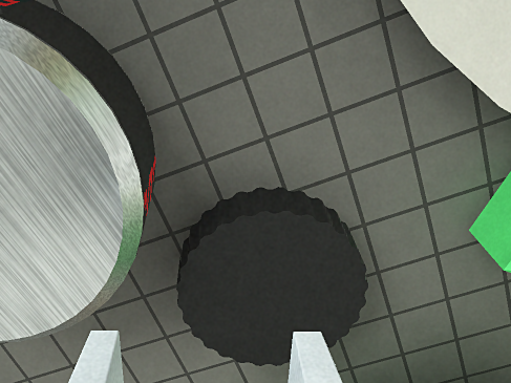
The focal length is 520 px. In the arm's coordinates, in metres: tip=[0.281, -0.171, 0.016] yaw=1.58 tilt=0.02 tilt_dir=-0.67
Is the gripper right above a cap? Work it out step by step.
Cap: pixel (269, 275)
Spot straight below the gripper: (209, 250)
Error right in the picture ≈ 0.017 m
Error up in the picture ≈ -0.008 m
Picture right, in the arm's axes = (cos(yaw), sin(yaw)) = (cos(1.58), sin(1.58)) = (-0.009, 1.000)
Picture up, in the arm's axes = (-sin(yaw), cos(yaw)) = (-1.000, -0.009)
Move = error right × picture right + error up × picture up = 0.017 × (-0.009, 1.000) + (-0.008) × (-1.000, -0.009) = (0.008, 0.017) m
Goal = tip + move = (0.281, -0.171) + (0.008, 0.017) = (0.289, -0.154) m
Distance to move = √(0.008² + 0.017²) = 0.019 m
Lined up (within 0.02 m)? 0.019 < 0.02, so yes
